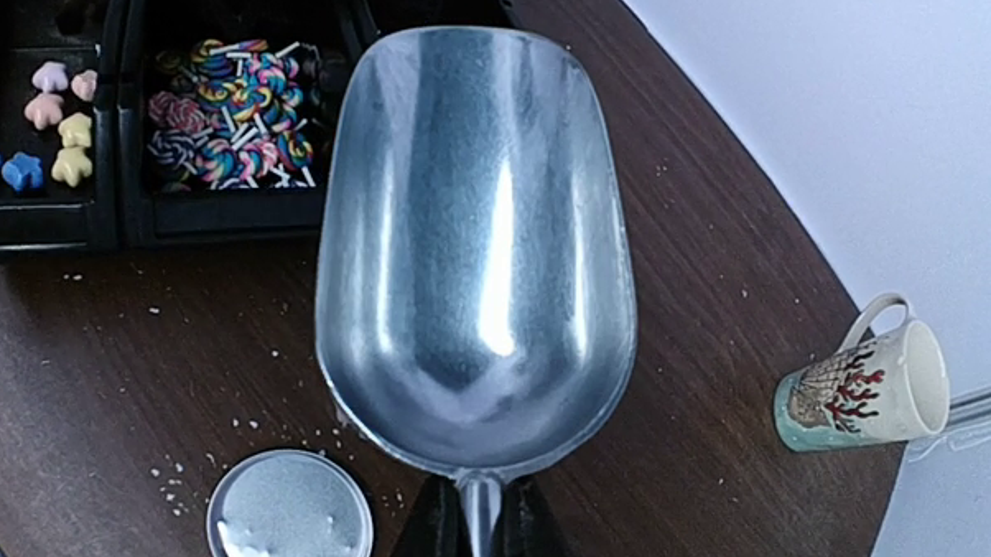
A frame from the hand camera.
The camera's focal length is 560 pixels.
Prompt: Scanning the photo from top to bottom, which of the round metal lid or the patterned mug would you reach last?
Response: the round metal lid

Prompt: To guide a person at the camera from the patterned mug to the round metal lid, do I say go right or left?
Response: left

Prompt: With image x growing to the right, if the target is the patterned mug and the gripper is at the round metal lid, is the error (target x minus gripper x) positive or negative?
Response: positive

